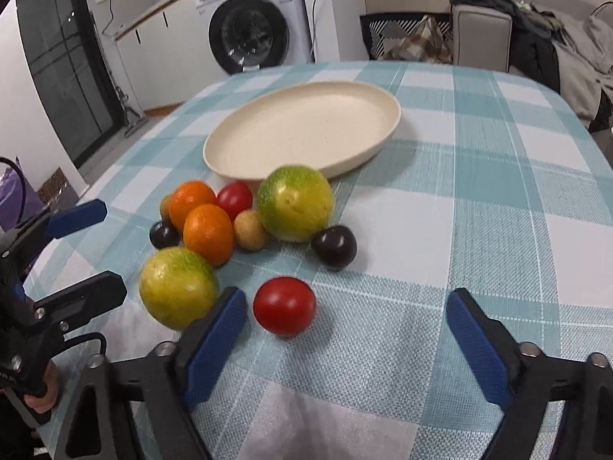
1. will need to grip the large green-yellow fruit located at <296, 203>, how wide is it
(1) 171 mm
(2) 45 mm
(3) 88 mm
(2)
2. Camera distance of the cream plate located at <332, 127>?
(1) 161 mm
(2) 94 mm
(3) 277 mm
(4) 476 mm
(3)
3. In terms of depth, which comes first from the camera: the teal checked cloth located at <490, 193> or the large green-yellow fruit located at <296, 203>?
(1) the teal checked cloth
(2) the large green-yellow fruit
(2)
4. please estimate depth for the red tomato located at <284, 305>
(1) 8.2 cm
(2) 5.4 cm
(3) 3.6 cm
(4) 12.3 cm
(4)
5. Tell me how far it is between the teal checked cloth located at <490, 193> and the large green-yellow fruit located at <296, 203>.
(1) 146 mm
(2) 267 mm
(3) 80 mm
(1)
